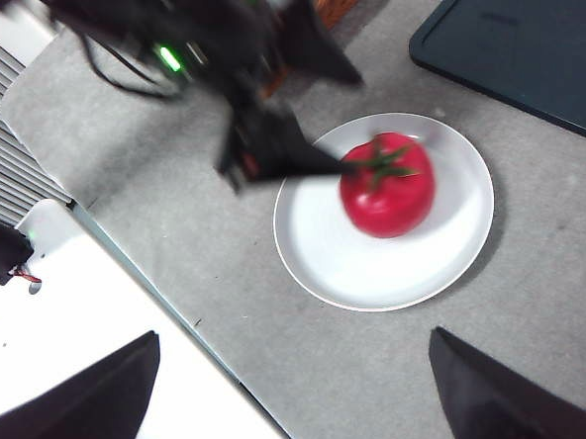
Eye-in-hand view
What's the distance between the gripper's fingertips and the plate at (366, 277)?
A. 0.258 metres B. 0.849 metres C. 0.571 metres D. 0.384 metres
A. 0.258 metres
